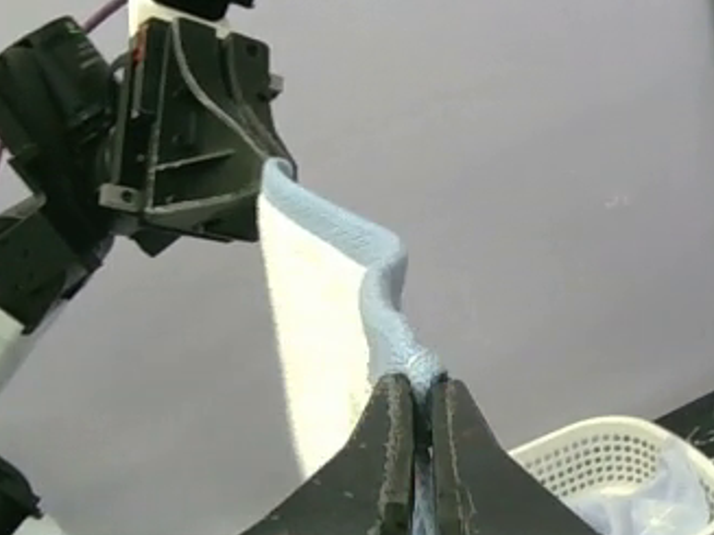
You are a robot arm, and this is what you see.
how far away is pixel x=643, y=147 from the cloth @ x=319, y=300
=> 90.3 cm.
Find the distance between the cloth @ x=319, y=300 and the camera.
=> 17.9 cm.
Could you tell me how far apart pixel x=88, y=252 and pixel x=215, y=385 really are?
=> 44.9 cm.
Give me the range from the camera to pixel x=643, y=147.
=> 99.8 cm.
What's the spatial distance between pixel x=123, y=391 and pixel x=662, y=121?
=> 68.2 cm.
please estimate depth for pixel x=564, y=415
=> 106.2 cm.
